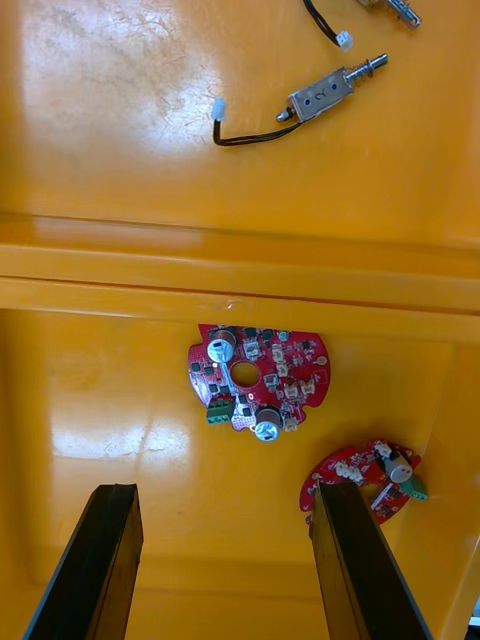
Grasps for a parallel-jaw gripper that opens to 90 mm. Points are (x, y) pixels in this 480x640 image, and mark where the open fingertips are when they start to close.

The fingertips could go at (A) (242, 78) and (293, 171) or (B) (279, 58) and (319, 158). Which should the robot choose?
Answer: B

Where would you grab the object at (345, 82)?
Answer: [[303, 46], [345, 140]]

